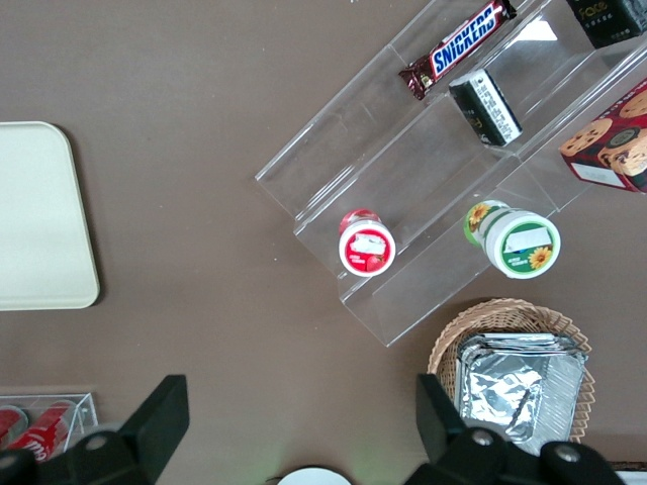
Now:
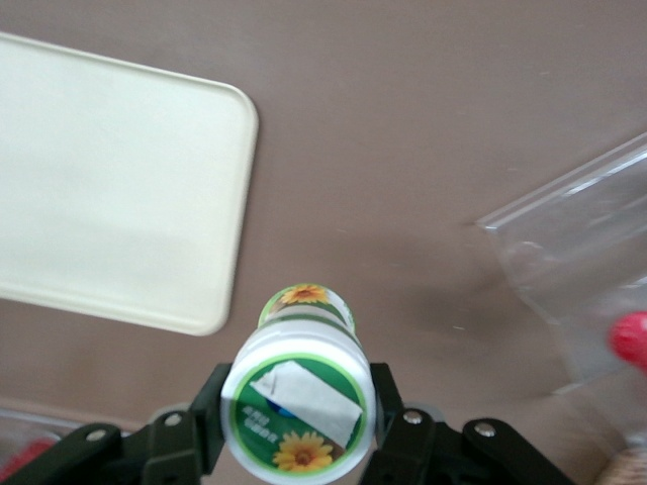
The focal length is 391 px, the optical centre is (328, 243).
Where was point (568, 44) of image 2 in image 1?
[273, 22]
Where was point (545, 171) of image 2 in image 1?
[293, 121]
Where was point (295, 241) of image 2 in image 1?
[131, 222]
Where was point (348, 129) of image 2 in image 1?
[136, 130]
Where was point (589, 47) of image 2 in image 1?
[290, 20]
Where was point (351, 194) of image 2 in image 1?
[156, 177]
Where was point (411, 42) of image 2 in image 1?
[158, 53]
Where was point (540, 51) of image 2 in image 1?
[254, 32]
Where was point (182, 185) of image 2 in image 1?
[36, 201]
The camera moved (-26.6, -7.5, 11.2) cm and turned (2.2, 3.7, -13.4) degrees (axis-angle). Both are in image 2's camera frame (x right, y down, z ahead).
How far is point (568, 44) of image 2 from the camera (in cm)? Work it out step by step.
In image 1: (273, 22)
Lens distortion: small
With the camera's turn undone = (273, 22) rotated by (-2.2, -3.7, 13.4) degrees = (299, 30)
Shift in x = 299 - 568 = -269 px
Pixels from centre = 299 - 328 = -29 px
Depth = (focal length × move right - pixels from centre × move ahead) / shift = (391 × (-26.6) - (-29) × 11.2) / (-269) = (-10400.6 - (-324.8)) / (-269) = -10075.8 / (-269) = 37.5 cm
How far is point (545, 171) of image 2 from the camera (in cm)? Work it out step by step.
In image 1: (293, 121)
Lens distortion: small
With the camera's turn undone = (293, 121) rotated by (-2.2, -3.7, 13.4) degrees = (296, 129)
Shift in x = 296 - 545 = -249 px
Pixels from centre = 296 - 328 = -32 px
Depth = (focal length × move right - pixels from centre × move ahead) / shift = (391 × (-26.6) - (-32) × 11.2) / (-249) = (-10400.6 - (-358.4)) / (-249) = -10042.2 / (-249) = 40.3 cm
